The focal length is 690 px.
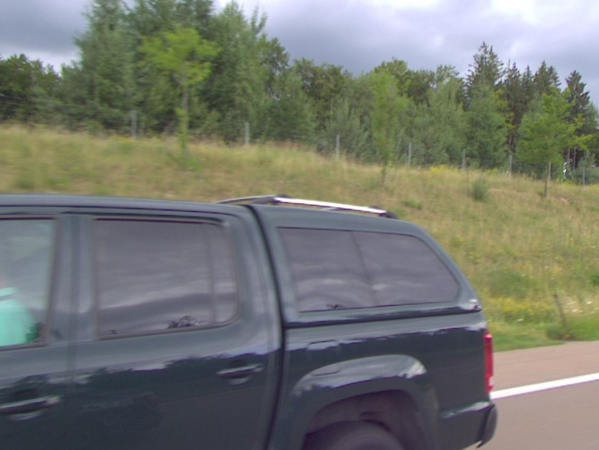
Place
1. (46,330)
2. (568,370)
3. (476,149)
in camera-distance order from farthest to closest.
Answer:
1. (476,149)
2. (568,370)
3. (46,330)

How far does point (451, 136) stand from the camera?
4727cm

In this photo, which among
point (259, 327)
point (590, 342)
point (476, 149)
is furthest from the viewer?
point (476, 149)

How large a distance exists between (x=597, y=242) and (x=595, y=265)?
4.16 metres

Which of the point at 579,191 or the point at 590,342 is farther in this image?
the point at 579,191

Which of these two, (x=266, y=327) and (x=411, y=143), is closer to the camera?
(x=266, y=327)

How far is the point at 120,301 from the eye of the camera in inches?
108

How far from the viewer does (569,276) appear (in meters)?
24.6

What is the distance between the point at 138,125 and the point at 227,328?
94.8 ft

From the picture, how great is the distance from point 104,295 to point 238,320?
58cm

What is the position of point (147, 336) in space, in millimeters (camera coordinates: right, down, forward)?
(-589, 421, 2727)

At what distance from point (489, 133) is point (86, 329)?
49.4 metres

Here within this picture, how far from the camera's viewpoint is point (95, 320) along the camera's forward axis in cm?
267

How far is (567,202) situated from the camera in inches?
1453

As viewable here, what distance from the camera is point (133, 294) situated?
2.44 metres

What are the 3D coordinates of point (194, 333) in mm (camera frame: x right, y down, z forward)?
(-423, 424, 2822)

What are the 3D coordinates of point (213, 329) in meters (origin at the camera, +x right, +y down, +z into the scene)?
(-0.37, 0.44, 3.02)

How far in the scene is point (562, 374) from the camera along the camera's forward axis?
9646 mm

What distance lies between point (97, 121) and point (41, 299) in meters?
28.4

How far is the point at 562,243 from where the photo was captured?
28077 mm

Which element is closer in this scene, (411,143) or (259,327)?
(259,327)

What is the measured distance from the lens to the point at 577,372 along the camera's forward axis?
9.82 m

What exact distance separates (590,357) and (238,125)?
84.2 ft
